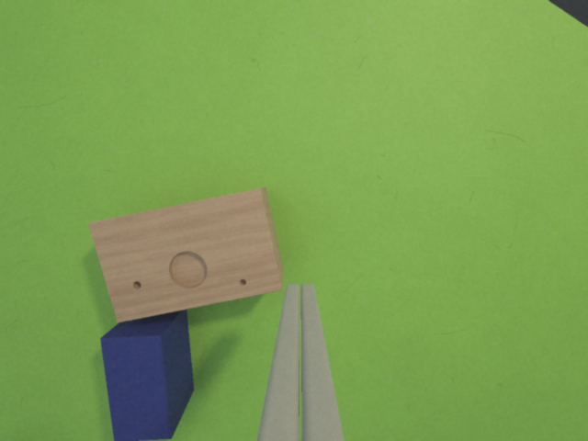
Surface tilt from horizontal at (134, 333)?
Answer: 88°
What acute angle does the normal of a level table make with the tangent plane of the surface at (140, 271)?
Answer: 90°
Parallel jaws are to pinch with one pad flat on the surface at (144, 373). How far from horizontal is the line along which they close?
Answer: 90°
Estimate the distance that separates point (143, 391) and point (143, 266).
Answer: 9 centimeters
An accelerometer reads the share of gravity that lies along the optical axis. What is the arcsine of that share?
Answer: 82°
